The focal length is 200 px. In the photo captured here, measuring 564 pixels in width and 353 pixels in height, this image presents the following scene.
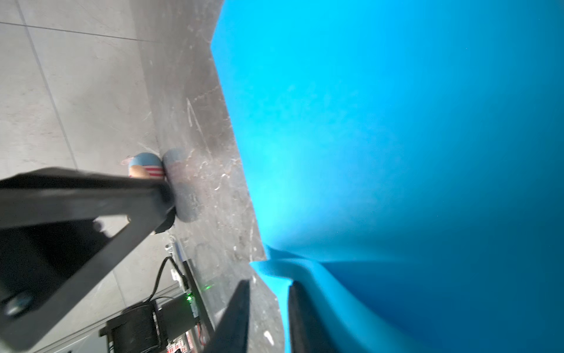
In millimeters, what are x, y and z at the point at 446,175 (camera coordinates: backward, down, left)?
(-39, 0, -35)

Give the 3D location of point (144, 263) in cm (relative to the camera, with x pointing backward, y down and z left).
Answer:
(-63.9, 26.2, 40.4)

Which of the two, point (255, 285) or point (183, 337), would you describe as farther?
point (183, 337)

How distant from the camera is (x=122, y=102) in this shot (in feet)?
1.607

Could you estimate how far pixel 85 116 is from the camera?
461 millimetres

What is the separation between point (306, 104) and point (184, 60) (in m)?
0.151

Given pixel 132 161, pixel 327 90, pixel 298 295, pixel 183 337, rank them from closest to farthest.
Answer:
1. pixel 327 90
2. pixel 298 295
3. pixel 183 337
4. pixel 132 161

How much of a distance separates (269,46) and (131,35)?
0.572 metres

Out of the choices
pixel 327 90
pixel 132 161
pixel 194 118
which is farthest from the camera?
pixel 132 161

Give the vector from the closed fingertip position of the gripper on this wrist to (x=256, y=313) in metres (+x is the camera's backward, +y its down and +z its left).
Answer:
(-0.053, 0.044, 0.009)

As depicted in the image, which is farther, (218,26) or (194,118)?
(194,118)

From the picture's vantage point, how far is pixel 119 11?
440 mm

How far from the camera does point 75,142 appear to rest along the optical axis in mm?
465

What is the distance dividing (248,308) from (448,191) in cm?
8.4

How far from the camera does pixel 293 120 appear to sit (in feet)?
0.225

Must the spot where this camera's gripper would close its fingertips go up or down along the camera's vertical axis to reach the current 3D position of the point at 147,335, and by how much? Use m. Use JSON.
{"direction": "down", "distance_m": 0.202}

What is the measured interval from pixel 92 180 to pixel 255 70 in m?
0.103

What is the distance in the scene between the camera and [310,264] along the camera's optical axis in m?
0.076

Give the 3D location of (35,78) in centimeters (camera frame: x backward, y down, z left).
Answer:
(-40.3, -19.0, 47.8)

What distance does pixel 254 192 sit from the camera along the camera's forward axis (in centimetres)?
10.9

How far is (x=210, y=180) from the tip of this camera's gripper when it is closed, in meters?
0.107

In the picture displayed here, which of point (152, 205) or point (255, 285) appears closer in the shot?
point (152, 205)

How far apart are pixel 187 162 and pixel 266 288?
175 mm

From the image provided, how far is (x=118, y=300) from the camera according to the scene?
623 millimetres

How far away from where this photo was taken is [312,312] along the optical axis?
0.233 feet

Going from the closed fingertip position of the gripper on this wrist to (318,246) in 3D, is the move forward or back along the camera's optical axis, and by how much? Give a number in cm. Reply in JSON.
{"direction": "back", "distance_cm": 2.2}

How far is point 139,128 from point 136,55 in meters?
0.164
